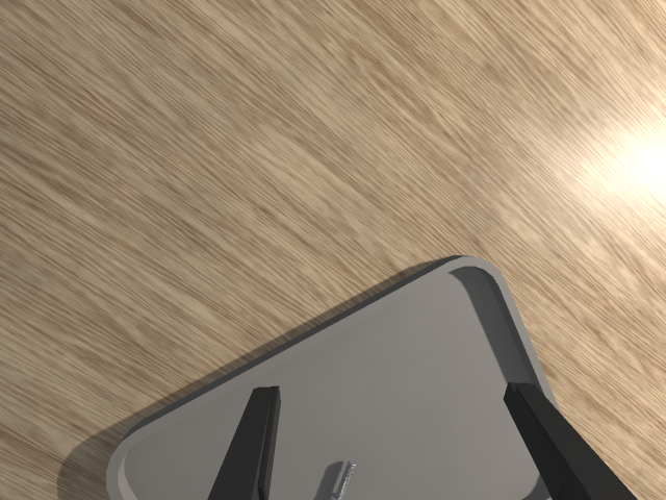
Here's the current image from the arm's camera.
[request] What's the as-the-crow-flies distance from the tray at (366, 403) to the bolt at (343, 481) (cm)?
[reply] 5.4cm
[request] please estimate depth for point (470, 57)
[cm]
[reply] 27.3cm
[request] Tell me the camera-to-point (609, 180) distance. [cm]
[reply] 30.1cm
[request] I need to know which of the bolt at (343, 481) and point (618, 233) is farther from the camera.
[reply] point (618, 233)
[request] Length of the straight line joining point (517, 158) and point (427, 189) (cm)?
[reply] 7.6cm
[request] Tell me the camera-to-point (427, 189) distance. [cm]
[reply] 27.2cm
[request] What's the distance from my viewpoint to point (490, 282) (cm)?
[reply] 28.0cm
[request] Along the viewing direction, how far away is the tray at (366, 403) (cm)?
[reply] 27.0cm
